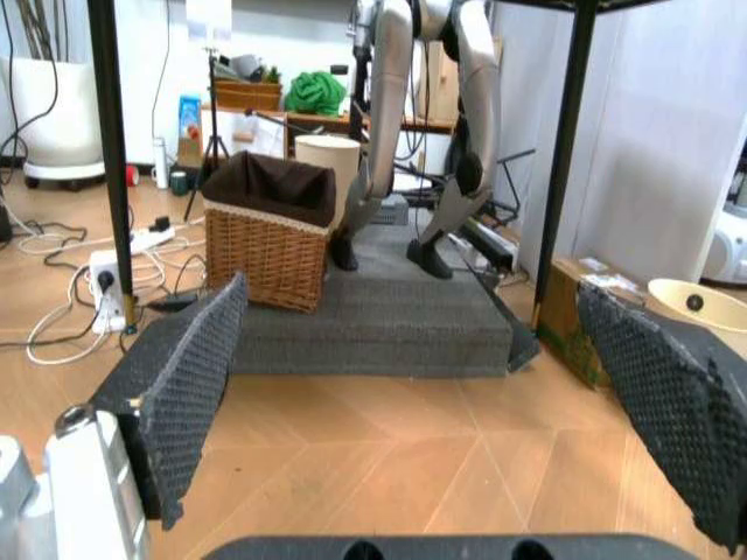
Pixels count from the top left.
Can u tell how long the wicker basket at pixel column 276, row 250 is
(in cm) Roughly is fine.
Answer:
29 cm.
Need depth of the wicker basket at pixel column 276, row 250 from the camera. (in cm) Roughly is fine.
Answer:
95 cm.
